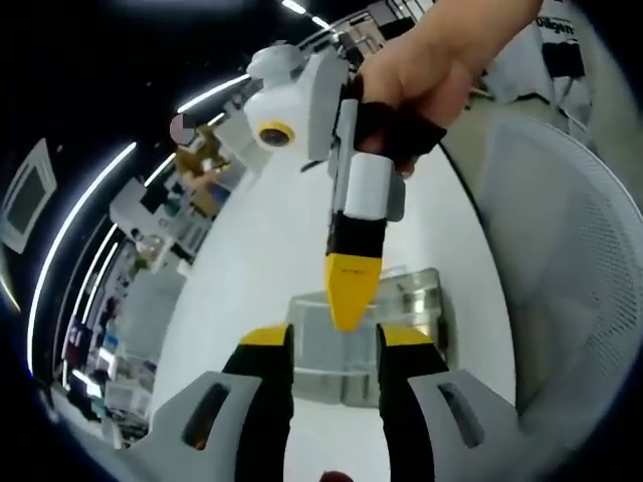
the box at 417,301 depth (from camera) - 0.238 m.
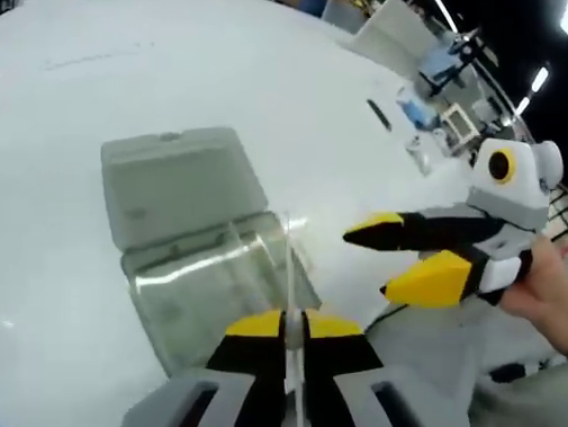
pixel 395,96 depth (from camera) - 0.865 m.
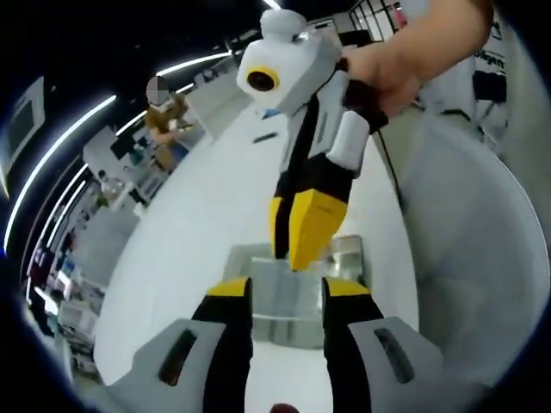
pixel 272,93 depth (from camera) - 0.130 m.
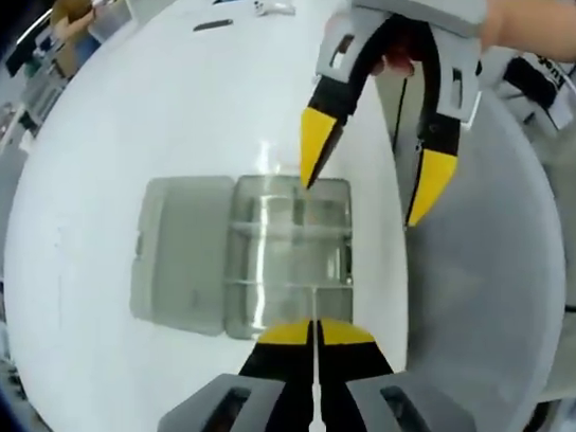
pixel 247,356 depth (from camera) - 0.214 m.
